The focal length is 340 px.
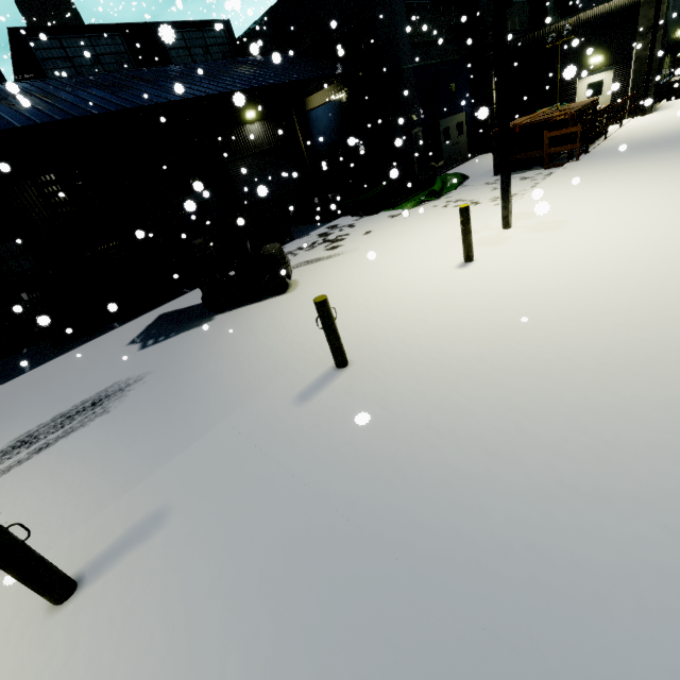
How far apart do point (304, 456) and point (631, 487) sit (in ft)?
9.71

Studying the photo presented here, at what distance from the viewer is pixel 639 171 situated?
9.38 metres

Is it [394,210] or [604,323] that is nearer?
[604,323]

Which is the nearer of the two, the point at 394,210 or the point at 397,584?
the point at 397,584

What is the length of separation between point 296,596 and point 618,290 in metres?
5.63

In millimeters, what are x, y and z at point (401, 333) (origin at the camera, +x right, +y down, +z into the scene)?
(1003, -113, 5582)

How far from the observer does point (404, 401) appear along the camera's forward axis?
420 centimetres

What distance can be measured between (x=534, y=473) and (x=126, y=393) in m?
7.08

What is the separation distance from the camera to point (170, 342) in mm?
8547

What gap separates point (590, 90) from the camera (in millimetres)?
6098

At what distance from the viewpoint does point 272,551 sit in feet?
9.93

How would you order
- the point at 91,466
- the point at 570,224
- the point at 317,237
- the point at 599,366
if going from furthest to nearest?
the point at 317,237
the point at 570,224
the point at 91,466
the point at 599,366

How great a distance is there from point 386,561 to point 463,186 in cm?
1558

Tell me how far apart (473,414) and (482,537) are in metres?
1.32

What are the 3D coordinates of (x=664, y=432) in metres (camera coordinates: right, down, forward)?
(2.83, 0.81, 2.96)

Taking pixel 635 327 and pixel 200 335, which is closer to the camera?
pixel 635 327

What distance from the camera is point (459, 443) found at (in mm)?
3443

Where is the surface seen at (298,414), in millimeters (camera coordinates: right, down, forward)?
(-560, 1000, 4539)

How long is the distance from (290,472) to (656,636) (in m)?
2.97

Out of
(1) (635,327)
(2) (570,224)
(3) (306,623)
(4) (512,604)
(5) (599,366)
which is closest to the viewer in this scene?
(4) (512,604)

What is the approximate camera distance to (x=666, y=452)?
282 centimetres

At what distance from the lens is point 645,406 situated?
3.23 meters

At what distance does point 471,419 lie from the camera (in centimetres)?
367
